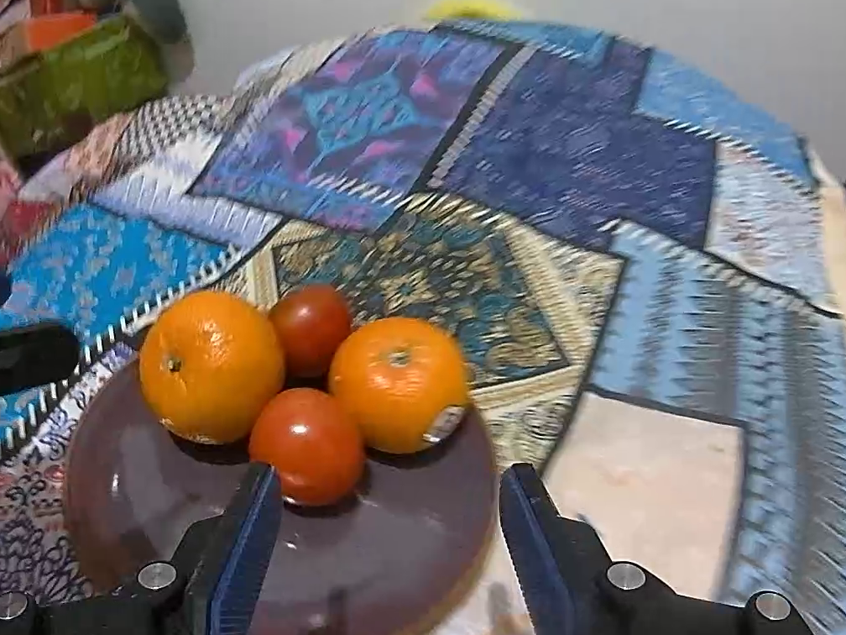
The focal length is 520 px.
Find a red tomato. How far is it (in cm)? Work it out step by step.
Position in the image: (306, 432)
Endpoints: (272, 400), (347, 494)
Size in pixels = sqrt((347 - 272)**2 + (494 - 400)**2) = 120 px
Real size ~ 4.8 cm
Distance from the camera = focal length * real size / size in pixels = 520 * 4.8 / 120 = 20.8 cm
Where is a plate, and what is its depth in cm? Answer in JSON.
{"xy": [367, 573], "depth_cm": 19.2}
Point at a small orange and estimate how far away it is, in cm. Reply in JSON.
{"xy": [213, 364], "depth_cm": 20.2}
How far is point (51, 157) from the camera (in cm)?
122.2
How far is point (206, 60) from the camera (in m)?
1.363
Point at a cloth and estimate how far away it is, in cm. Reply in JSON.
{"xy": [646, 345], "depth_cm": 28.1}
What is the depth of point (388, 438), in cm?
21.8
